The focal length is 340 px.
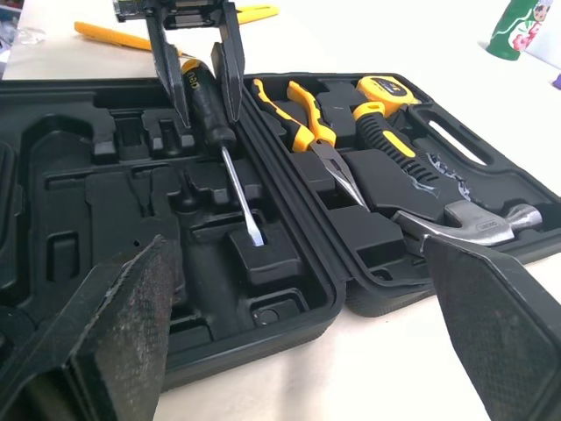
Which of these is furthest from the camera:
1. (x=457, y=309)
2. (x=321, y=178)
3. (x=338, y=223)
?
(x=321, y=178)

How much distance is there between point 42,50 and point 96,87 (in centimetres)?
15.4

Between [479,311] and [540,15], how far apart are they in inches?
27.41

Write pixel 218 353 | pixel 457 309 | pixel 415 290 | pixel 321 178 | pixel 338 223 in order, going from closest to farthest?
pixel 457 309 → pixel 218 353 → pixel 415 290 → pixel 338 223 → pixel 321 178

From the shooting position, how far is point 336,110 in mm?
288

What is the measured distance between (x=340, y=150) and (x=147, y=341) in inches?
9.11

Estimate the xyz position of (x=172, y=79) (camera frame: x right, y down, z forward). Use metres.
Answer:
(-0.071, -0.085, 0.224)

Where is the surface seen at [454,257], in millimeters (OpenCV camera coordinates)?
(42, 11, 83)

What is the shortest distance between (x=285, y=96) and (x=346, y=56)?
203mm

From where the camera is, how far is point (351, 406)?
0.15 m

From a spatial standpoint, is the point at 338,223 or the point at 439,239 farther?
the point at 338,223

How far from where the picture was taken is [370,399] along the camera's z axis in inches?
6.09

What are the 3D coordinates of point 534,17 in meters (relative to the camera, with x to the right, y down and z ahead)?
(0.408, -0.310, 0.551)

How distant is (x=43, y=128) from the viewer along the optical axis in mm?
231

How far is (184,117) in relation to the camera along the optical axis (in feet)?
0.77

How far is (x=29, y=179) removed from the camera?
20.0 centimetres

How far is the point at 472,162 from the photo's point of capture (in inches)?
10.25

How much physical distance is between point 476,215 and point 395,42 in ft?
1.40

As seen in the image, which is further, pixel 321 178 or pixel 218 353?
pixel 321 178

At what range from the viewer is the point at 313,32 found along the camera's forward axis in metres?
0.52

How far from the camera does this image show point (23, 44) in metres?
0.35

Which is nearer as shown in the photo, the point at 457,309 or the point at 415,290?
the point at 457,309

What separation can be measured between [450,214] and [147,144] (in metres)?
0.21
